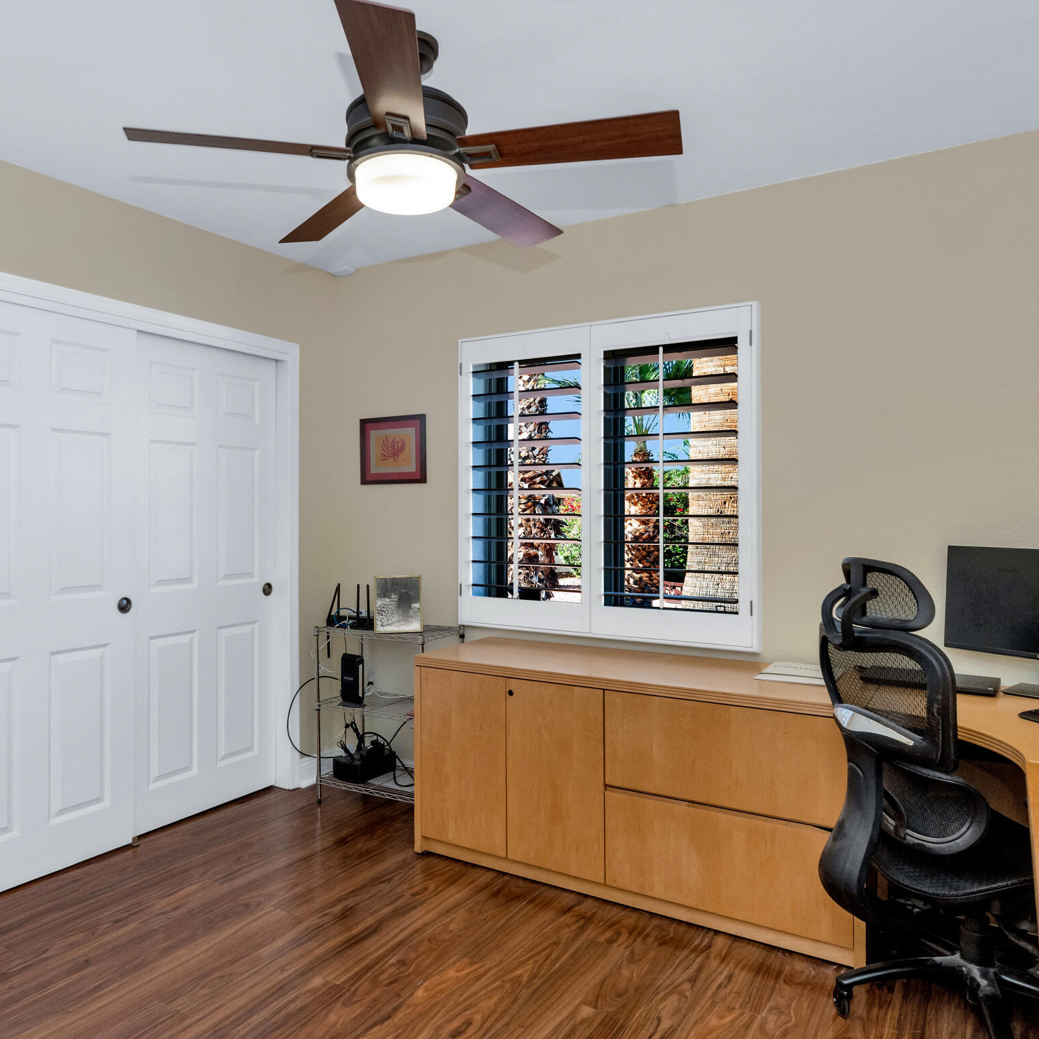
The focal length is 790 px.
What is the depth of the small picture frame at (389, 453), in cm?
365.0
